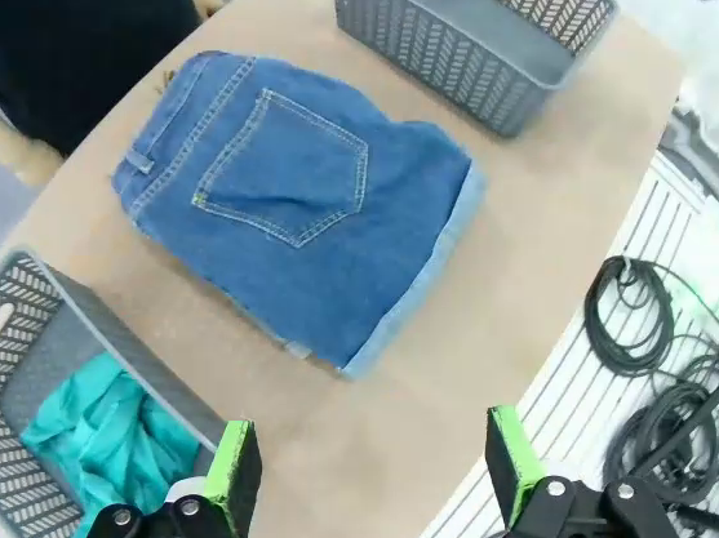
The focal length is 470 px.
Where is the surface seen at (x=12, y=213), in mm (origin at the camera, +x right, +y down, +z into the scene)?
(-1276, -211, 1372)

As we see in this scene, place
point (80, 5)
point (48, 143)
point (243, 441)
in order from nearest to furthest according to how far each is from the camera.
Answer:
point (243, 441), point (80, 5), point (48, 143)

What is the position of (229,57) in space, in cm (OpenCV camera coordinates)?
(-12.8, -20.9, 41.5)

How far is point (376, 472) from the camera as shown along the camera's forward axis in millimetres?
436

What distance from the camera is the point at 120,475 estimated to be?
35.4cm

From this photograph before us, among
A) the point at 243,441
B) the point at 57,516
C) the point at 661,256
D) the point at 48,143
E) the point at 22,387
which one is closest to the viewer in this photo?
the point at 243,441

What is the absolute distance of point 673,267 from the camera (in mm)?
652

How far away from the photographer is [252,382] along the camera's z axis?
45.2cm

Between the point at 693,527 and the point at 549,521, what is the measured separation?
0.752 m

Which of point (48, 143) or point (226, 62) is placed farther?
point (48, 143)

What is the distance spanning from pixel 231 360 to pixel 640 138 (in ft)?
1.941

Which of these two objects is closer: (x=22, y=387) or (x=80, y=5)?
(x=22, y=387)

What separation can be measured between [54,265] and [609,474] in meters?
0.790

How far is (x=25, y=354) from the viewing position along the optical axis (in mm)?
436

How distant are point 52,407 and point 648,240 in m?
0.855

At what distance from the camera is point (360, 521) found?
1.389ft

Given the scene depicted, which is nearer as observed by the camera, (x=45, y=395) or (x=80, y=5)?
(x=45, y=395)

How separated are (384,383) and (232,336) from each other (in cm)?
16.1

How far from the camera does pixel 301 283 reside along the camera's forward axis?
0.387m

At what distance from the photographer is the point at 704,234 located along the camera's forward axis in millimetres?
661

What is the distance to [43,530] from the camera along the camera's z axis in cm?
32.1

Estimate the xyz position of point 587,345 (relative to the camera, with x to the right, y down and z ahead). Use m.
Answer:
(0.335, 0.110, 0.622)

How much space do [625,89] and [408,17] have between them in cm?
34.9
